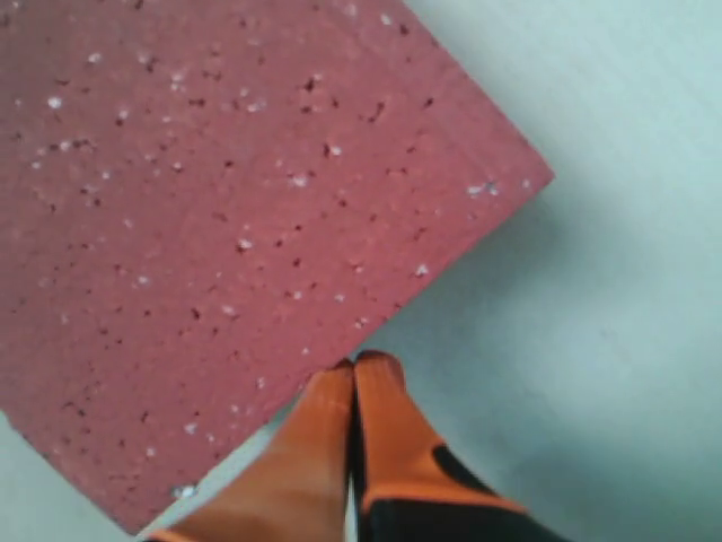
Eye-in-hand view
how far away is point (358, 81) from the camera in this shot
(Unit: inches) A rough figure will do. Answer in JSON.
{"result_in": 4}
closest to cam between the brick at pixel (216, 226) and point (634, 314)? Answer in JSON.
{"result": "brick at pixel (216, 226)"}
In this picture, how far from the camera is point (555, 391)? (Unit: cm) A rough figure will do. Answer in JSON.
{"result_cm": 16}
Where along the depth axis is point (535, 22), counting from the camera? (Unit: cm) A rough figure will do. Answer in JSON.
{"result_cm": 13}
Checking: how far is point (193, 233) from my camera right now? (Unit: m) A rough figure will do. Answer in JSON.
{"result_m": 0.11}
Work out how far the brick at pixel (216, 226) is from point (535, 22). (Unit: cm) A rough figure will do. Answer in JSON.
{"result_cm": 9}
